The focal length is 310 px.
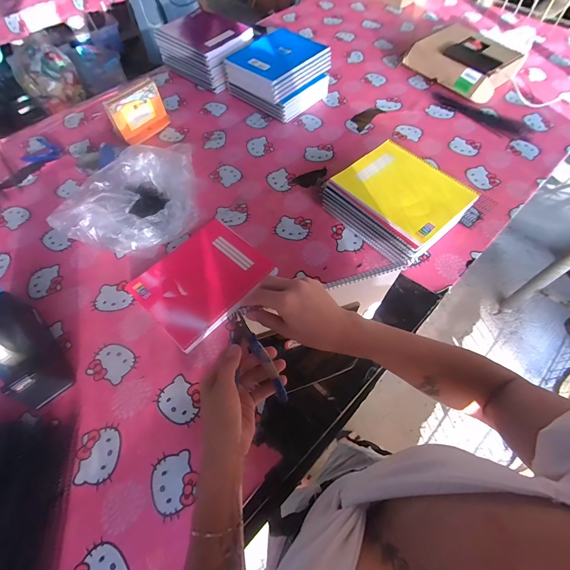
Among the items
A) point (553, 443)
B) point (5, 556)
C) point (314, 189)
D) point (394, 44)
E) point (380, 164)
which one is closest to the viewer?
point (553, 443)

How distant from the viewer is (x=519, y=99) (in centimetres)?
101.6

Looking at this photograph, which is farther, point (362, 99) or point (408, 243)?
point (362, 99)

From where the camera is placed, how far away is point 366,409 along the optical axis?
4.536 feet

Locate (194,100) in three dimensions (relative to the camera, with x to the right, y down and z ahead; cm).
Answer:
(-30.7, -62.4, 104.8)

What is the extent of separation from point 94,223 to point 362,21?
1386 mm

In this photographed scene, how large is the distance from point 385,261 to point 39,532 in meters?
0.770

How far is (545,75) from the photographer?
110.2 centimetres

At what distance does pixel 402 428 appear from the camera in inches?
54.34

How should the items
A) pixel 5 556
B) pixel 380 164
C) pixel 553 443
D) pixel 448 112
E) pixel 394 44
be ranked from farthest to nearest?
pixel 394 44 > pixel 448 112 > pixel 380 164 > pixel 5 556 > pixel 553 443

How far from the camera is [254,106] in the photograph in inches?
39.04

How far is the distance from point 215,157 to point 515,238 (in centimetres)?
189.7

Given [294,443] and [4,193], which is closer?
[294,443]

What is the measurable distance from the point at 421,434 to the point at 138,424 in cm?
126.6

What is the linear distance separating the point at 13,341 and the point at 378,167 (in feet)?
2.660

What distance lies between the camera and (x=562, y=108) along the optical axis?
3.305 feet

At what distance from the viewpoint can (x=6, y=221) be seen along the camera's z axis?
0.799 meters

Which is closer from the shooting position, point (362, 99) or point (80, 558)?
point (80, 558)

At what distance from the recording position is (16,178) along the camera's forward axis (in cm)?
87.2

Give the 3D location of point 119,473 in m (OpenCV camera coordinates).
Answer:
(-0.271, 0.309, 0.509)

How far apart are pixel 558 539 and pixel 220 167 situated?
91.1 centimetres

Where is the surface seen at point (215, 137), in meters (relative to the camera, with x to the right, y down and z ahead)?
(-0.208, -0.444, 0.931)

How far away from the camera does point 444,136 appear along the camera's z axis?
0.920 meters
